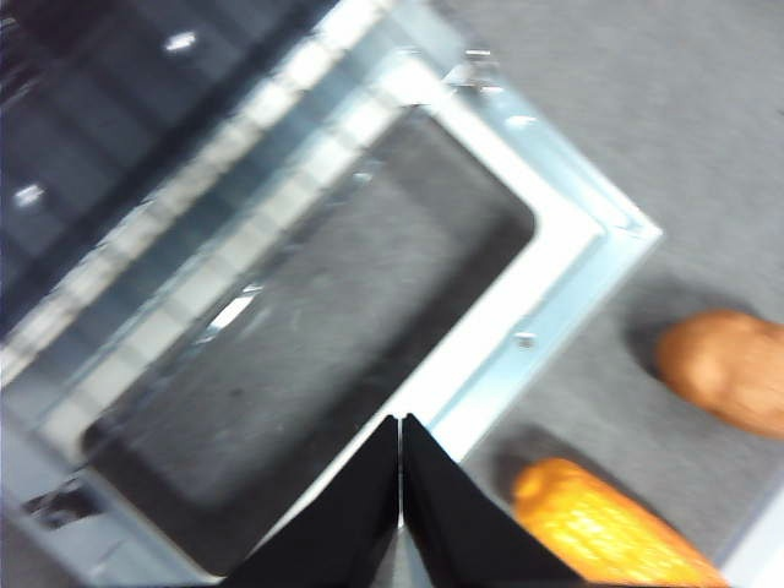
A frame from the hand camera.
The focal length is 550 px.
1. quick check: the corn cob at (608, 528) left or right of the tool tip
Should be right.
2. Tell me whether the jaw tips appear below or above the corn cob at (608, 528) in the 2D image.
The jaw tips appear above the corn cob at (608, 528) in the 2D image.
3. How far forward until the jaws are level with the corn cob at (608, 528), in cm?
Approximately 10.4 centimeters.
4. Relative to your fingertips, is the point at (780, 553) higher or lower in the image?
In the image, the point at (780, 553) appears lower than the fingertips.
